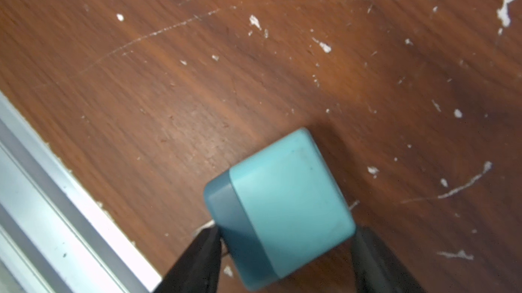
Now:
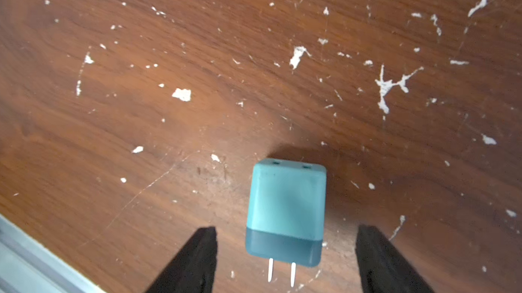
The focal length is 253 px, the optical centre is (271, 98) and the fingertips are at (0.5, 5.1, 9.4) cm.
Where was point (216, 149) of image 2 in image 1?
[259, 10]
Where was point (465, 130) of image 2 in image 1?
out of view
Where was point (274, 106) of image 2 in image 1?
out of view
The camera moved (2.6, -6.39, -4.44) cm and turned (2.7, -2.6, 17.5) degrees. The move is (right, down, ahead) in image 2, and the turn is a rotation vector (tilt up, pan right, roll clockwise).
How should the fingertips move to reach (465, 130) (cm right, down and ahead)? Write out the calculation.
Same point in image 1: out of view, so can't triangulate
Depth by eye ≈ 14.6 cm
Right of the camera ≈ 11.1 cm
Down from the camera ≈ 1.7 cm
Offset = (right, down, depth) − fingertips = (11.1, 1.7, 14.6) − (0.5, 5.1, 9.4) = (10.6, -3.4, 5.2) cm
Between the fingers? no
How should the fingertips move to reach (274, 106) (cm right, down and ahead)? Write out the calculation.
Same point in image 1: out of view, so can't triangulate
Depth by eye ≈ 16.7 cm
Right of the camera = (x − centre x) × depth / focal length = (274 − 271) × 16.7 / 253 = 0.2 cm
Down from the camera = (y − centre y) × depth / focal length = (106 − 98) × 16.7 / 253 = 0.5 cm
Offset = (right, down, depth) − fingertips = (0.2, 0.5, 16.7) − (0.5, 5.1, 9.4) = (-0.3, -4.6, 7.3) cm
Between the fingers? no
